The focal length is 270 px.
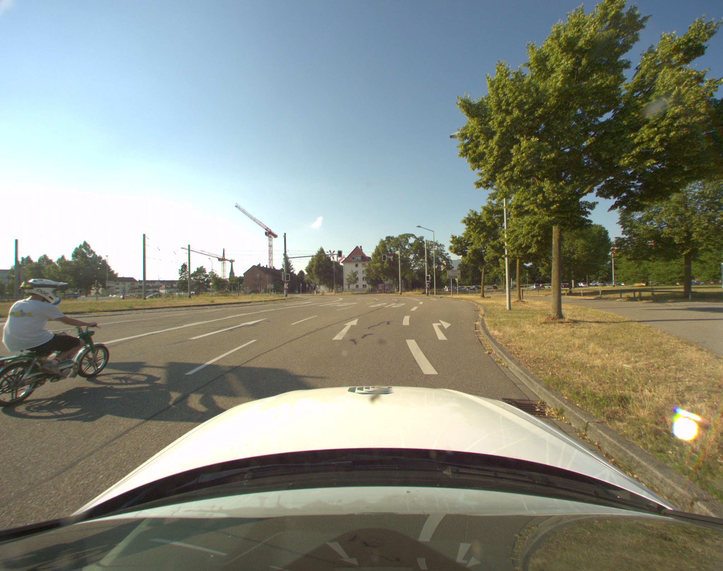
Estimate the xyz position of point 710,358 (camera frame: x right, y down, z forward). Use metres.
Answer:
(6.22, 1.34, 4.90)

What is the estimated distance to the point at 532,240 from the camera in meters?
11.3

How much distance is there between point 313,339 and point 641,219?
2133 centimetres

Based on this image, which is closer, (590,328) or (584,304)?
(590,328)

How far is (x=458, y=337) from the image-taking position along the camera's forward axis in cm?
801

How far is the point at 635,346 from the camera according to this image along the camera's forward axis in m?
6.00

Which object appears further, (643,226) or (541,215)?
(643,226)

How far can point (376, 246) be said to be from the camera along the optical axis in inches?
2239

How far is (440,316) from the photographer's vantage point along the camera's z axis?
13115mm

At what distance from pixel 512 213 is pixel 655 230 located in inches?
601

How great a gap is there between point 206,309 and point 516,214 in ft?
62.8

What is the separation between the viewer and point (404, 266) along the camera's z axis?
60747 millimetres

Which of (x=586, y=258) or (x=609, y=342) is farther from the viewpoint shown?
(x=586, y=258)

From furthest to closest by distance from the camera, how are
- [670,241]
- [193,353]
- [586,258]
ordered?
[586,258], [670,241], [193,353]

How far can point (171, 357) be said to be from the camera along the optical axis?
6.07m

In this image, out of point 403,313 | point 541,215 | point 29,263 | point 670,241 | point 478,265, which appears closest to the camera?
point 541,215

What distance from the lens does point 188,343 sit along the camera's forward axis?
24.9 ft

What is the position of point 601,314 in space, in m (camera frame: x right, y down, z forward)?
(9.83, 1.25, 11.30)

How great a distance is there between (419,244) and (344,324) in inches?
1975

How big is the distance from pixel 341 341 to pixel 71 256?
93.2 metres

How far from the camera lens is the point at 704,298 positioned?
604 inches

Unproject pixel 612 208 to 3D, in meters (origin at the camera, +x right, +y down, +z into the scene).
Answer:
(8.90, -2.68, 9.77)

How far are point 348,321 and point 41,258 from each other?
109 metres
